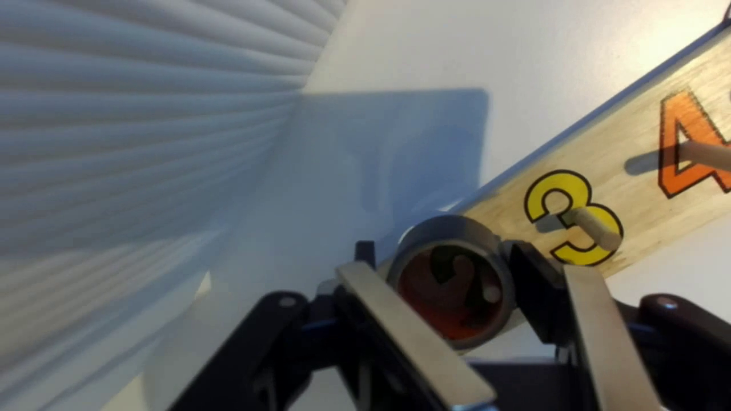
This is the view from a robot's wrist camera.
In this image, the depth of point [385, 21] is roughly 17cm.
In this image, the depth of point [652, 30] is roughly 15cm.
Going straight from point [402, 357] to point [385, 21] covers 13cm.
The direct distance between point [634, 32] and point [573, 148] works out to 5cm.
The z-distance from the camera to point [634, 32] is 15cm.
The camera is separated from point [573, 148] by 17cm.
